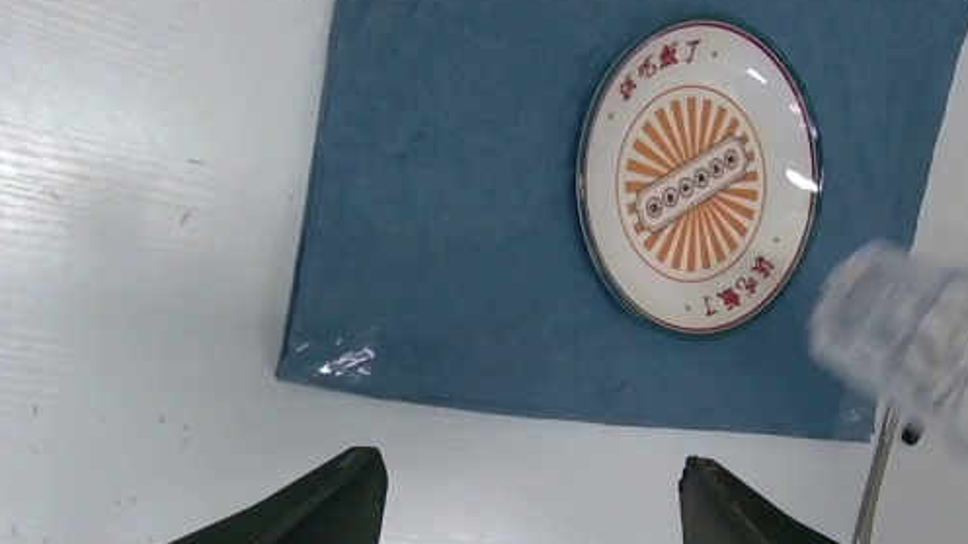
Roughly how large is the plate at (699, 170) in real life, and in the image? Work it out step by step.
Physical size ≈ 19.3 cm
Edge pixels: (699, 22), (699, 332)
Apparent size = 332 − 22 = 310 px
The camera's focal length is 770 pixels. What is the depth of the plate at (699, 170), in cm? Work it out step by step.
Depth = focal length × physical size ÷ apparent size = 770 × 19.3 ÷ 310 = 47.9 cm
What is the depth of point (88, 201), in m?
0.340
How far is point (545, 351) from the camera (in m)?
0.464
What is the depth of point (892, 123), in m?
0.582
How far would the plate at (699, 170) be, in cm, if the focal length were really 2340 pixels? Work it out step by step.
Depth = focal length × physical size ÷ apparent size = 2340 × 19.3 ÷ 310 = 145.7 cm
